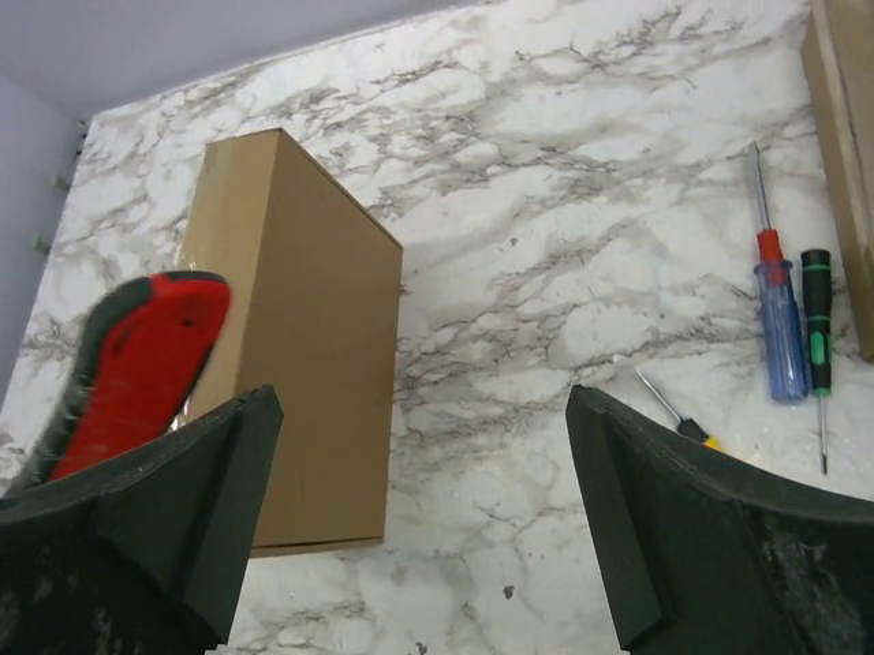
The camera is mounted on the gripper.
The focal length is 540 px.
- the blue screwdriver at [781, 321] lateral side relative to the gripper: right
- sensor-to-blue screwdriver at [781, 321] distance (mm): 352
- measured fingertip distance to the box at [310, 266] (mm): 238
